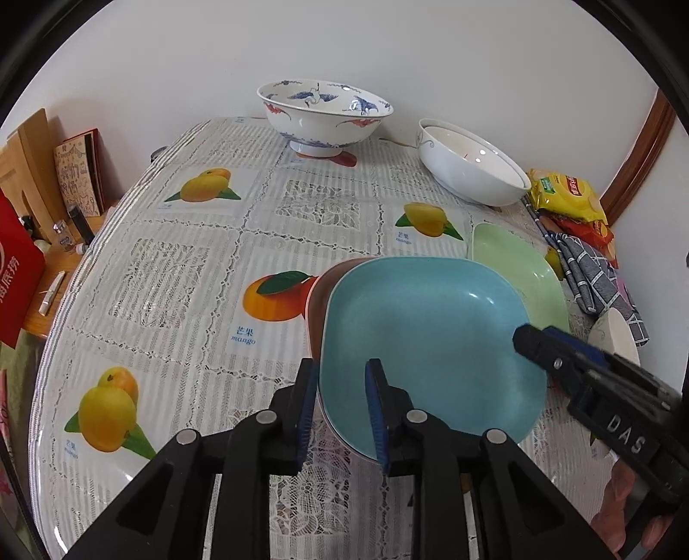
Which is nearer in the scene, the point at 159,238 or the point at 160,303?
the point at 160,303

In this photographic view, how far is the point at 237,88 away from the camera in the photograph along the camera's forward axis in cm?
32.0

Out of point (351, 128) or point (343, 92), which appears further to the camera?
point (343, 92)

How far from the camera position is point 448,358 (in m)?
0.148

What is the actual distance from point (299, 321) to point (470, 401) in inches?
4.95

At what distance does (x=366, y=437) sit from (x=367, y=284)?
0.085 m

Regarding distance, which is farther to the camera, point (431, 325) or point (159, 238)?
point (159, 238)

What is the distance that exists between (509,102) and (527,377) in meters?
0.494

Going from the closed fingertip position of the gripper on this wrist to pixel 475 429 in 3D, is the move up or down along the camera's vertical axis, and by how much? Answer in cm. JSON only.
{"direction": "down", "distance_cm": 4.0}

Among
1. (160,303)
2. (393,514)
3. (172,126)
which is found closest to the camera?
(393,514)

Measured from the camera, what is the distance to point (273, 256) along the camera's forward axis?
21.1 cm

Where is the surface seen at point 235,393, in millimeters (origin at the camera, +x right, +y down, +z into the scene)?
(-66, 59, 150)

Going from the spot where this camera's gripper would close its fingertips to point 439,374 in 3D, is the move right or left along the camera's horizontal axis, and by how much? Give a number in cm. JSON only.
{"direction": "right", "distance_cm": 5.9}

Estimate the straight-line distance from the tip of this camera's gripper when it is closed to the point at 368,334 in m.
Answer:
0.028

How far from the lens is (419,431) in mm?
70

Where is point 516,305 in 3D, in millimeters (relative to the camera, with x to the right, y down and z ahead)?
(116, 4, 145)

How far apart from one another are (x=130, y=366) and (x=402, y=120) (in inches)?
19.98

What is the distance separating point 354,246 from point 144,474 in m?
0.221

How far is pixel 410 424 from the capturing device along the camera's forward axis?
7.3 cm

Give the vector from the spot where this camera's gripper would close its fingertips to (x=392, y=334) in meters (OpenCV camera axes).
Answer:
(0.030, -0.014, 0.020)

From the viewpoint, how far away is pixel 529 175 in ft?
1.294

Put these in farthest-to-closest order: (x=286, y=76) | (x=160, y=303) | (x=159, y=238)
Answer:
1. (x=286, y=76)
2. (x=159, y=238)
3. (x=160, y=303)

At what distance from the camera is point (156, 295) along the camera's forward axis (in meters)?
0.170

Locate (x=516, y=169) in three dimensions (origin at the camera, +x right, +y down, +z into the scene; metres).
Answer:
(0.298, -0.218, 0.333)

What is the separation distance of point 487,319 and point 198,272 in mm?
214

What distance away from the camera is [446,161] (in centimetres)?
28.1

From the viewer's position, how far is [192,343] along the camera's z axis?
15.9 centimetres
